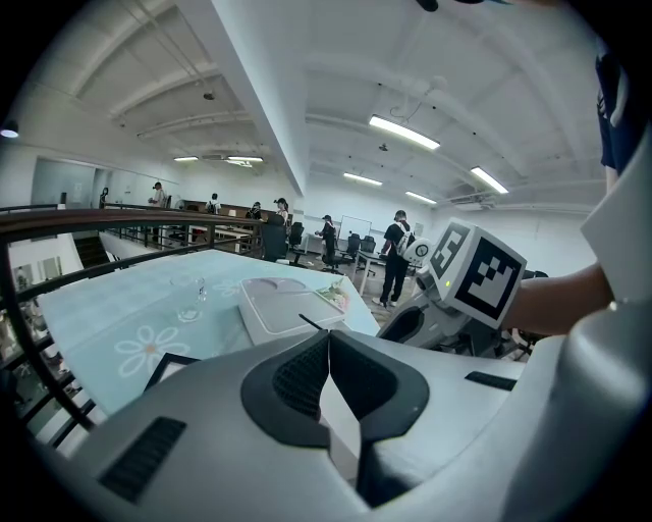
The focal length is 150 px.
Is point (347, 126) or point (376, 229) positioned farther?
point (376, 229)

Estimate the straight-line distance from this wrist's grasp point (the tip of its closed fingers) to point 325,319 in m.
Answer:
0.22

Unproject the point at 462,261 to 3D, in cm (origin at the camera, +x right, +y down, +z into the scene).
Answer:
(10.6, 0.2, 9.8)

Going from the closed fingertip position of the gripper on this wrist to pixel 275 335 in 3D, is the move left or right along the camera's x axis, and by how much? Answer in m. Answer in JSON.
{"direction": "left", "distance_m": 0.096}

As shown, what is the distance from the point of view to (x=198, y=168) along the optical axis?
4323 mm

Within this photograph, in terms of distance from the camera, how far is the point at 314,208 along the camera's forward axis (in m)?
5.80

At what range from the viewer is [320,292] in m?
0.57

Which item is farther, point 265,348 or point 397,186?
point 397,186

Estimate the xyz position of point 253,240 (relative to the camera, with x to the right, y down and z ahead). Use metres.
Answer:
(-1.175, -0.299, 2.289)

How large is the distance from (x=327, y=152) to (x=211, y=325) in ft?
17.06

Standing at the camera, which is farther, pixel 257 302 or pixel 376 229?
pixel 376 229

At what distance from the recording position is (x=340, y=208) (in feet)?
19.20

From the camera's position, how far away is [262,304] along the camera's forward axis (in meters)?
0.32

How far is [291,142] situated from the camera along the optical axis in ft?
7.97

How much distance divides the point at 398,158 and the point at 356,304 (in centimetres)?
468.2

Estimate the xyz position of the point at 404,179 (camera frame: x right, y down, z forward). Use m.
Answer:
(2.807, -2.871, 4.893)

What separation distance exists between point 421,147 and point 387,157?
1084 millimetres

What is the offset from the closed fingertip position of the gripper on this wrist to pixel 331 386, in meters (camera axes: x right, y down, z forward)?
(-0.001, 0.174, 0.117)

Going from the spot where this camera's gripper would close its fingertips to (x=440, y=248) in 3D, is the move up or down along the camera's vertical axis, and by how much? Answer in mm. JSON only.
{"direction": "up", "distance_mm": 65}

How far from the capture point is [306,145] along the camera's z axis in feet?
11.84

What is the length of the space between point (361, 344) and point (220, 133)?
564.9cm

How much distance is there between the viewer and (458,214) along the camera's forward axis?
487.7cm

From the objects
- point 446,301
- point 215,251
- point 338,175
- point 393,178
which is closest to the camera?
point 446,301

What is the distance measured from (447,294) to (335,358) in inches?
3.84

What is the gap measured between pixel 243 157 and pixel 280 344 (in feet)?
19.16

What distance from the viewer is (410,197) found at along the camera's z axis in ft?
19.13

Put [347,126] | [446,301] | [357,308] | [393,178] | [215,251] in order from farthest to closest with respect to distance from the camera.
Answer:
[393,178]
[347,126]
[215,251]
[357,308]
[446,301]
